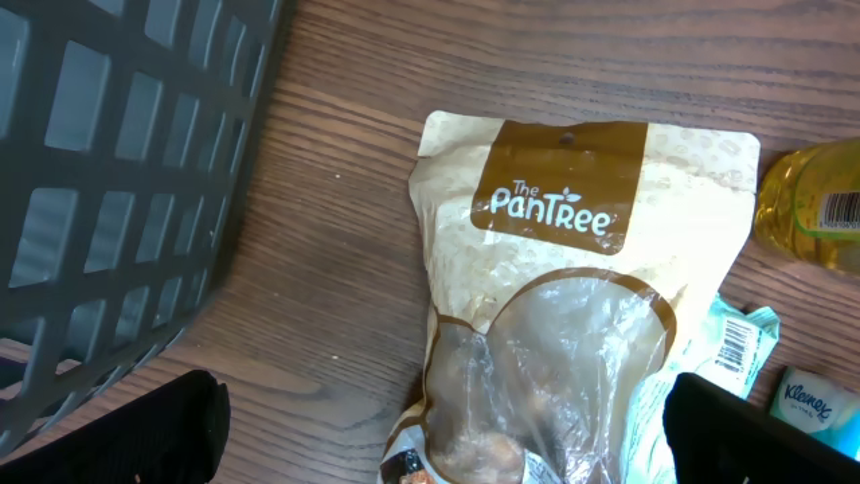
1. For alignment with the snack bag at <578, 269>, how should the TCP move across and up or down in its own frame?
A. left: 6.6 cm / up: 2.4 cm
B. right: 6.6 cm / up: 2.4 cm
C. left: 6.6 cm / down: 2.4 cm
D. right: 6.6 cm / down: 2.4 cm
D
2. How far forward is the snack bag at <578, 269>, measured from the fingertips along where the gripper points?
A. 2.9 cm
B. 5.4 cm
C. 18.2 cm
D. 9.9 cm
D
